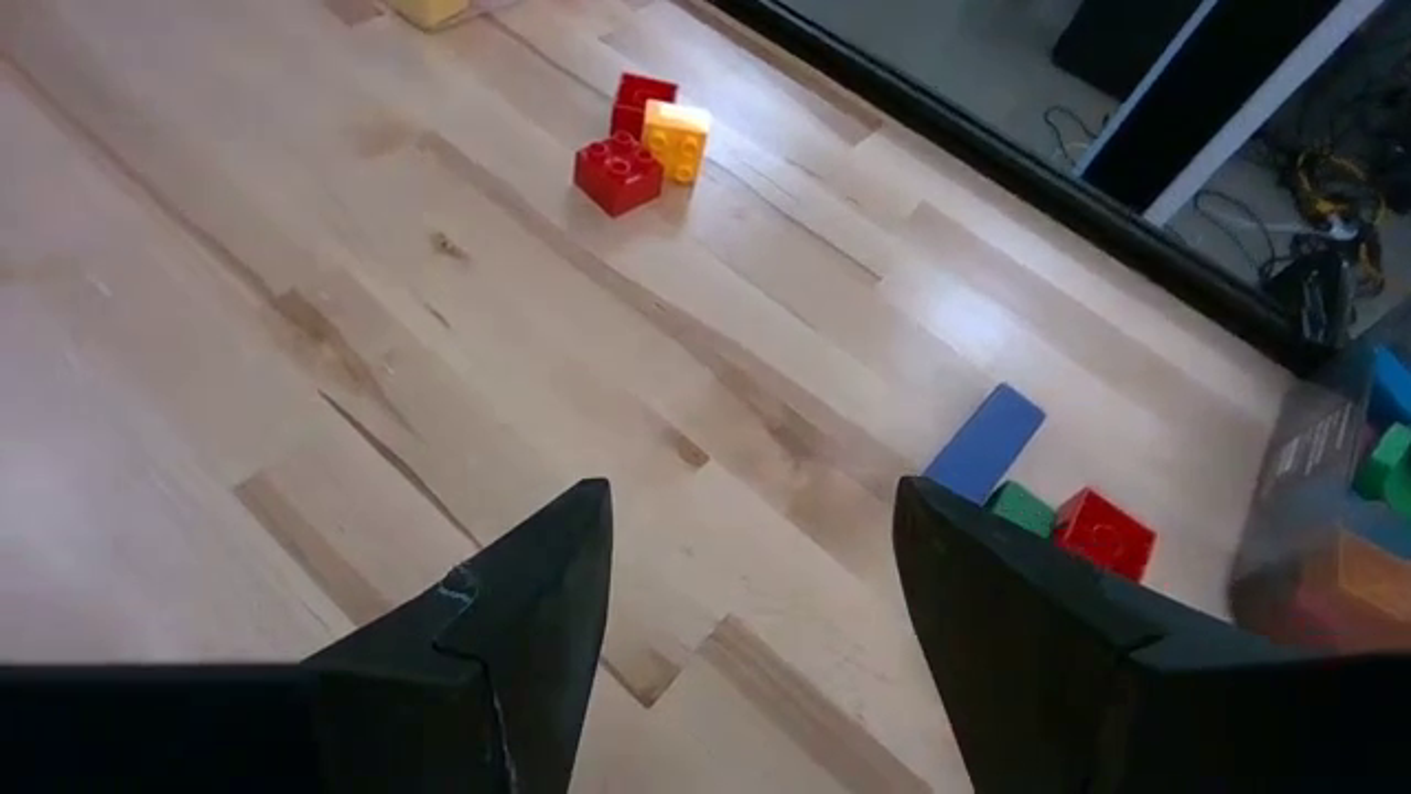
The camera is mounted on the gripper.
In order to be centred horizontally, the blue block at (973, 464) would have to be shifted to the left.
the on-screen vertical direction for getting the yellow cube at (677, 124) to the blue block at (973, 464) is down
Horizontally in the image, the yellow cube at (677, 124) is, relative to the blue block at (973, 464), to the left.
